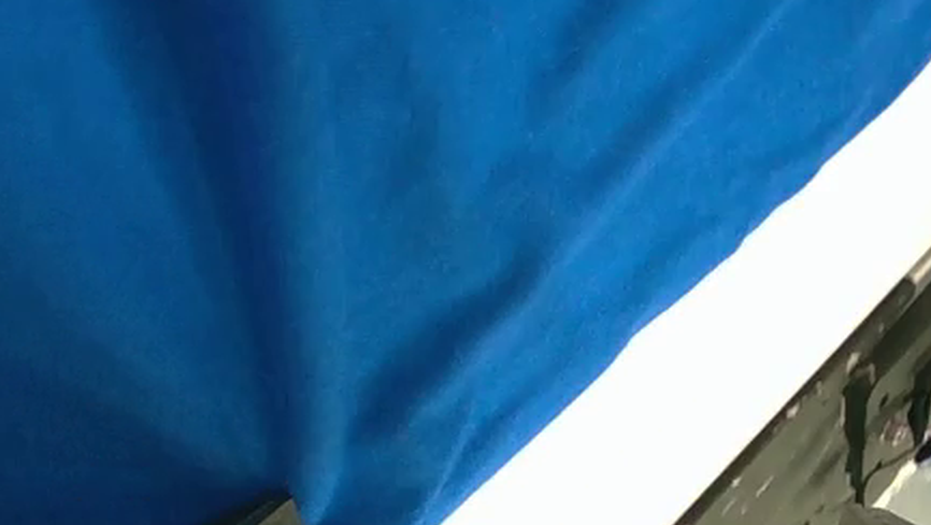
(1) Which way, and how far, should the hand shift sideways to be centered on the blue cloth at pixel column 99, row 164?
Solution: 5.1cm left
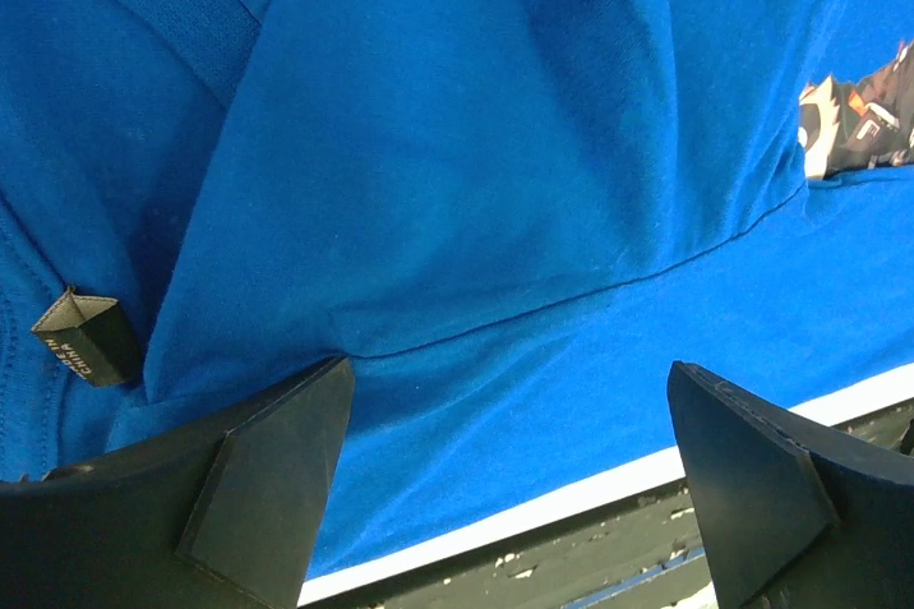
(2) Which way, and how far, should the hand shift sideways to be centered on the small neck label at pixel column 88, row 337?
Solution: 8.7cm left
